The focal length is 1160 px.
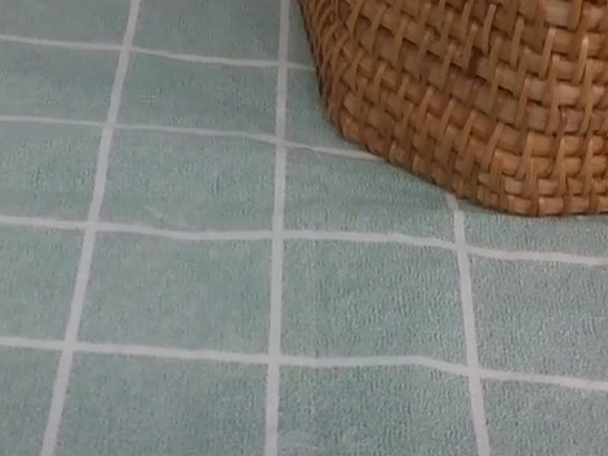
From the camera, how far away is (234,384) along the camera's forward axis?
0.862 feet

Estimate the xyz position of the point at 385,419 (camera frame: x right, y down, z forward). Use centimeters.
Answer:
(1.8, 4.3, 26.0)

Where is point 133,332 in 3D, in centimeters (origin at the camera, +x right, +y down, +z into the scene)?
(-4.0, 2.5, 27.1)

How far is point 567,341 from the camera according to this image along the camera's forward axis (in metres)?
0.285

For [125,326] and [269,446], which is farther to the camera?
[125,326]

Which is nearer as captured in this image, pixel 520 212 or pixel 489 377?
pixel 489 377

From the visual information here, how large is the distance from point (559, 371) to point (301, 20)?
5.98 inches

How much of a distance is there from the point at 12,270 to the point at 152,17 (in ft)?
0.386

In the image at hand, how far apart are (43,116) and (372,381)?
0.126 meters

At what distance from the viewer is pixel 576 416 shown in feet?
0.877

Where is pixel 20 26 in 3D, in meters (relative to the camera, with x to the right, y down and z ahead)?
(-0.087, -0.062, 0.357)

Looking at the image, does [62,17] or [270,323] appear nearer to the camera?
[270,323]

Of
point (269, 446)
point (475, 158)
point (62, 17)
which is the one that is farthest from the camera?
point (62, 17)

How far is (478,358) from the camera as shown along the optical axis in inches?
10.91

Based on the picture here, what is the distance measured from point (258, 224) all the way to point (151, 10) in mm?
102

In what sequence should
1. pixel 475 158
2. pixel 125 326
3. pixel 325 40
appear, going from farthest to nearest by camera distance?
pixel 325 40, pixel 475 158, pixel 125 326

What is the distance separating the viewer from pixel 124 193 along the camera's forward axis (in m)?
0.306

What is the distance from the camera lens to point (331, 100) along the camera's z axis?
33.3 cm

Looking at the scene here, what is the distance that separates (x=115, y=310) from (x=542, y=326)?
10.4 centimetres

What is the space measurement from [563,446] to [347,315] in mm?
58

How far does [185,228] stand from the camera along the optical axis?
11.77 inches

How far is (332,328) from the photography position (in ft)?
0.915

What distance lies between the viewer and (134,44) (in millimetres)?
356
